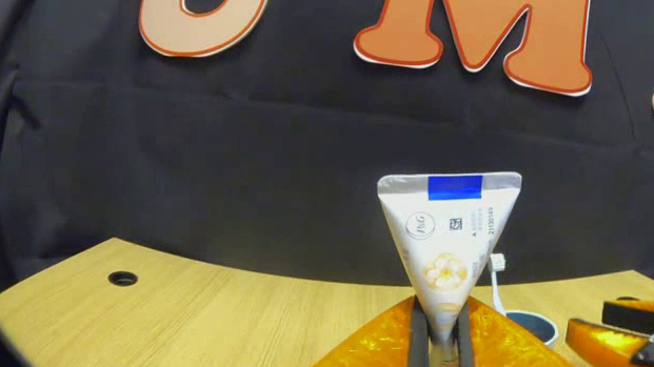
Which is the closer of the two, the spot at pixel (x=467, y=216) or the spot at pixel (x=385, y=55)? spot at pixel (x=467, y=216)
Need to know if the spot at pixel (x=616, y=153) is further from the camera than the spot at pixel (x=421, y=322). Yes
Distance of the spot at pixel (x=305, y=207) from the lens? Measure in m. 0.580
